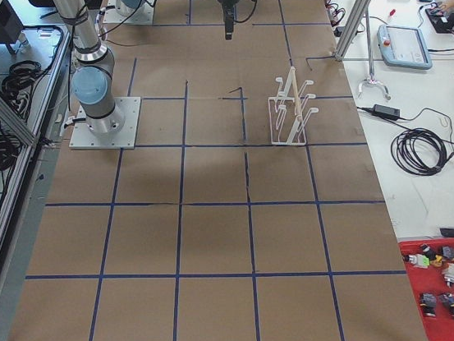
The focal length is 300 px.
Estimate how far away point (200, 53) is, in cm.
143.3
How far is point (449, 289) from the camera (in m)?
0.972
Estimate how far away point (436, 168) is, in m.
1.188
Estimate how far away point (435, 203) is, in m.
1.128
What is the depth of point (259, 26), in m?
1.524
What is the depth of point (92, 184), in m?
1.098
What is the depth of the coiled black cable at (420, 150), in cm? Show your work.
Real size ≈ 20.2 cm
Edge pixels: (401, 132), (438, 169)
Apparent size = √((438 - 401)² + (169 - 132)²) = 52 px
Distance from the camera = focal length × real size / apparent size = 300 × 20.2 / 52 = 116.5 cm
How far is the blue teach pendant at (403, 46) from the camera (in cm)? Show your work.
Real size ≈ 22.9 cm
Edge pixels: (380, 46), (426, 46)
Apparent size = 426 - 380 = 46 px
Distance from the camera = focal length × real size / apparent size = 300 × 22.9 / 46 = 149.3 cm
